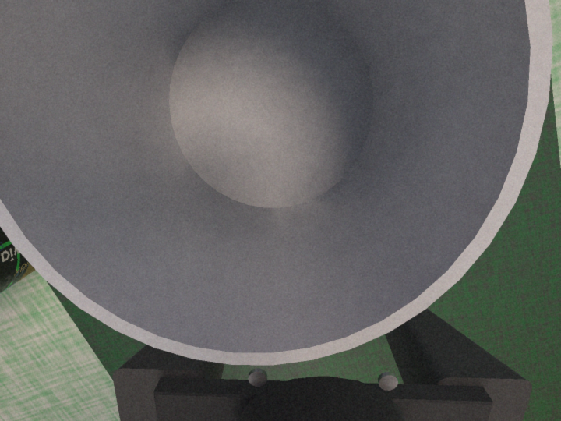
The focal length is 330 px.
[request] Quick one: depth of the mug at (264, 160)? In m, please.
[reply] 0.143 meters
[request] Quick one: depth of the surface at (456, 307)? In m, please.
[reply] 0.169 meters
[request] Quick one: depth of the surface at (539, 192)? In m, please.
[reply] 0.149 meters
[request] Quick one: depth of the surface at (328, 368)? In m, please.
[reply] 0.184 meters
